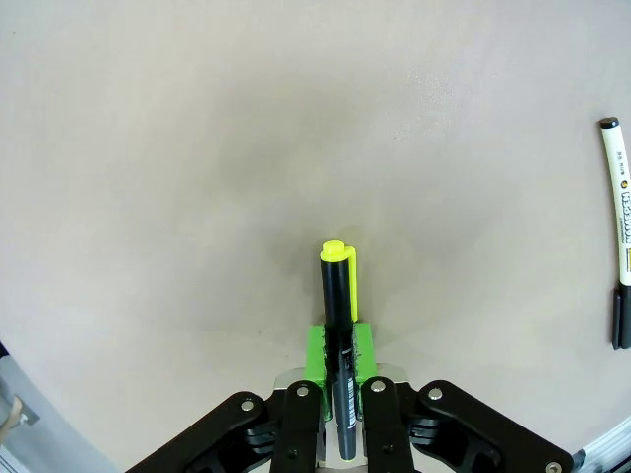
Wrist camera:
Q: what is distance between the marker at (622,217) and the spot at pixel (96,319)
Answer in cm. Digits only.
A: 28.2
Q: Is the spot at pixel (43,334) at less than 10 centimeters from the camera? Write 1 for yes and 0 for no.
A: 0
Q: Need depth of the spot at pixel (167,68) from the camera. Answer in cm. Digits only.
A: 12.6
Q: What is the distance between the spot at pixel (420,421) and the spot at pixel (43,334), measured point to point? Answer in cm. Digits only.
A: 22.7
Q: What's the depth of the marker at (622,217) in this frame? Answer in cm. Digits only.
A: 13.0
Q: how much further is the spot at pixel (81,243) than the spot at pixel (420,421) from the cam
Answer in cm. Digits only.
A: 6.3
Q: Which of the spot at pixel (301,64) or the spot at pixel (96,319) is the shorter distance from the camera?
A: spot at pixel (301,64)
